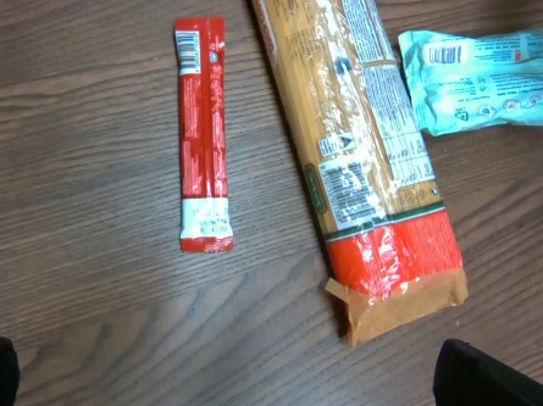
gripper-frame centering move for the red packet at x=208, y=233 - left: 8 mm, down: 45 mm
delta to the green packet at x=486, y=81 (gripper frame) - right: 183 mm, up: 40 mm, forward: 215 mm
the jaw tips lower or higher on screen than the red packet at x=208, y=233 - lower
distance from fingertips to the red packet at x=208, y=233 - 157 mm
